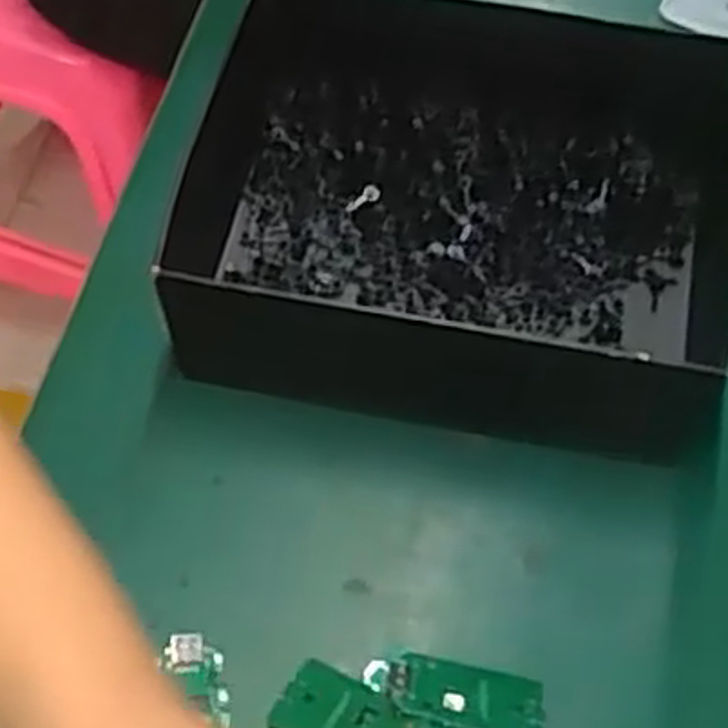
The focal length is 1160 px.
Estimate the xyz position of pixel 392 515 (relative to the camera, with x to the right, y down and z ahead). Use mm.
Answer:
(12, 67, 515)

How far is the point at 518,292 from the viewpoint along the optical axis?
567mm

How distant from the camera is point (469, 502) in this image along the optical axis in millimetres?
517

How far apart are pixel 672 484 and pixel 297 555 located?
167 millimetres

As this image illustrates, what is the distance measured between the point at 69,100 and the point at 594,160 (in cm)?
62.8

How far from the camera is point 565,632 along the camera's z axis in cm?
48.5

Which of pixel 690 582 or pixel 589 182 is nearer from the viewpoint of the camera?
pixel 690 582

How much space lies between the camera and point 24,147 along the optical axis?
148.5cm

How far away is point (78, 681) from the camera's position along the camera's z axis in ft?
0.85

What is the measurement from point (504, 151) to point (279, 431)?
18.6cm

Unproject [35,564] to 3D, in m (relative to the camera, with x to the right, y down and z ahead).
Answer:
(-0.075, 0.046, 0.267)

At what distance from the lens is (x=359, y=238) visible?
0.58m

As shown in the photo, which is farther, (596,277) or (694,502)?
(596,277)

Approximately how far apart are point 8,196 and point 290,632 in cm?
117.0

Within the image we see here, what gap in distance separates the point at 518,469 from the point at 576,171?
166 mm

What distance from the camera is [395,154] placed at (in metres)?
0.60

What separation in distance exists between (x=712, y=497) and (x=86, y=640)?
1.064 feet

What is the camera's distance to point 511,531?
1.665 ft

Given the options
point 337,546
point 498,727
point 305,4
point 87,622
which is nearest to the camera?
point 87,622

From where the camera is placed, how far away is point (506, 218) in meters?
0.58

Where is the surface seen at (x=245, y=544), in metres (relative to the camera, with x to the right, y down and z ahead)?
(-0.052, 0.078, 0.508)

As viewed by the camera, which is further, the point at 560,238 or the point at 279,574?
the point at 560,238

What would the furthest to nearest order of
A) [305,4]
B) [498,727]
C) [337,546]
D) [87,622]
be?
[305,4]
[337,546]
[498,727]
[87,622]
